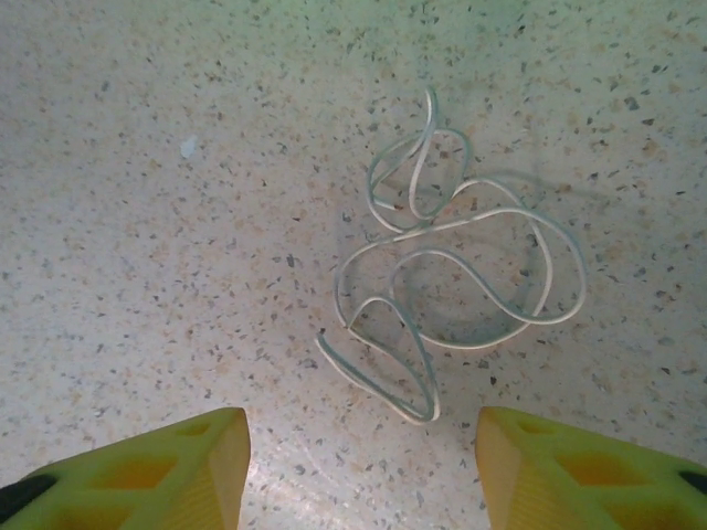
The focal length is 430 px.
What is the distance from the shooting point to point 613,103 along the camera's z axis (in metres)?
0.135

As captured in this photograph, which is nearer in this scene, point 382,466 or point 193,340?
point 382,466

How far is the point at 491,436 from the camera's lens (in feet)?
0.276

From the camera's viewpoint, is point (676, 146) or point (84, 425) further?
point (84, 425)

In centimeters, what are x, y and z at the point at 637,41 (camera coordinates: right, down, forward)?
(8.9, -7.2, 13.5)

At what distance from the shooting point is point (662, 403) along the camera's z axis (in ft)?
0.394

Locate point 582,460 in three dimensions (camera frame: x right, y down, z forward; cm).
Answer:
(3.8, 3.2, 7.2)

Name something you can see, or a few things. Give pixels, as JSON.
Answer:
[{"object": "blue-grey cable", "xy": [457, 265]}]

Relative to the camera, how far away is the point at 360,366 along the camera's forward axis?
0.487ft

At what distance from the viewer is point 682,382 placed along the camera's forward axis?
0.391 feet

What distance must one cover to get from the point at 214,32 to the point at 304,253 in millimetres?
111

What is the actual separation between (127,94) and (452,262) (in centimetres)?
17.0

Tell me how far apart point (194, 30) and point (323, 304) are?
140 mm

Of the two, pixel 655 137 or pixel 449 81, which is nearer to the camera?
pixel 655 137

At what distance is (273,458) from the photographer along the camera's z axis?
15.3cm

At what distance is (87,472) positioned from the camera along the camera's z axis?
0.066 metres

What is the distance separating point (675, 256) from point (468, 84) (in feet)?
0.278

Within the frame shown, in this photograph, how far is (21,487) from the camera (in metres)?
0.063
